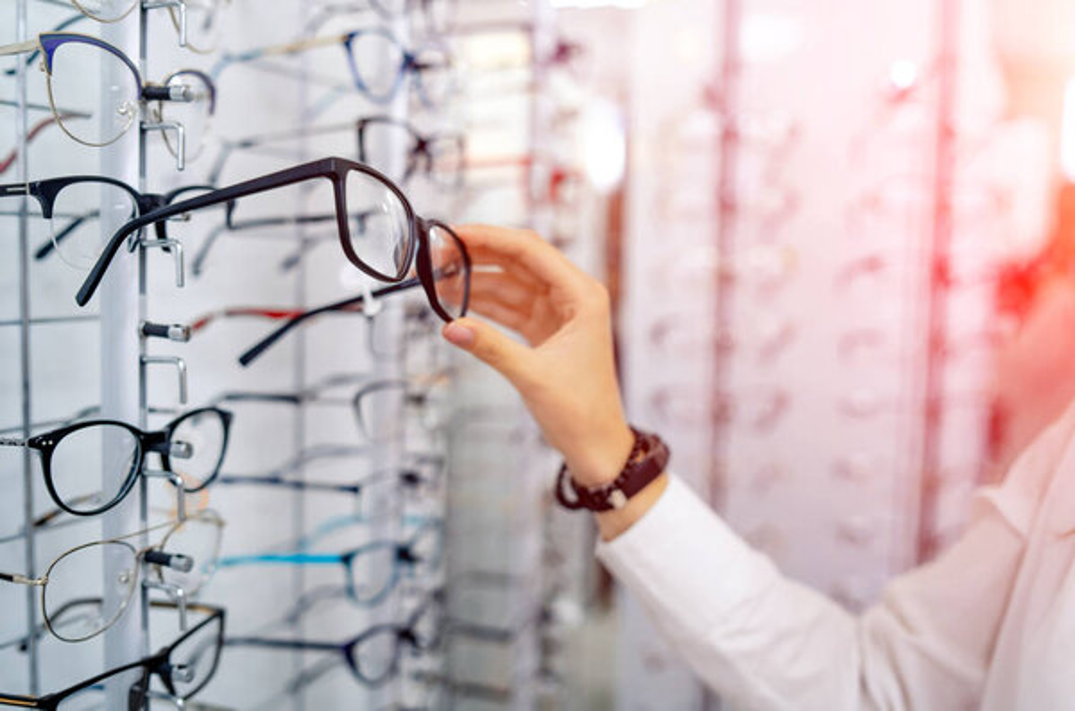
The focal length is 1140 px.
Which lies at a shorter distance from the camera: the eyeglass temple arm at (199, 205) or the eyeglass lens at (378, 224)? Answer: The eyeglass temple arm.
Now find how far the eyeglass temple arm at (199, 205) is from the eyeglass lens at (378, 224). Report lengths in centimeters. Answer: 10.0 cm.
